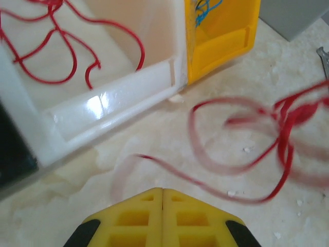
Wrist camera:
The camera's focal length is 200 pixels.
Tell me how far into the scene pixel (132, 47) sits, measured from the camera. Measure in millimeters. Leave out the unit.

182

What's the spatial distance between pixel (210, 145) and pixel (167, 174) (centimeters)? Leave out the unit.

5.4

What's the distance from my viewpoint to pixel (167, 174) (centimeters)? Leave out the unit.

16.3

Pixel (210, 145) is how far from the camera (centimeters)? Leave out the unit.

19.0

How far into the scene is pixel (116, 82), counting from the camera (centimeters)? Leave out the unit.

12.7

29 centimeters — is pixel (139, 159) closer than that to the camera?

yes

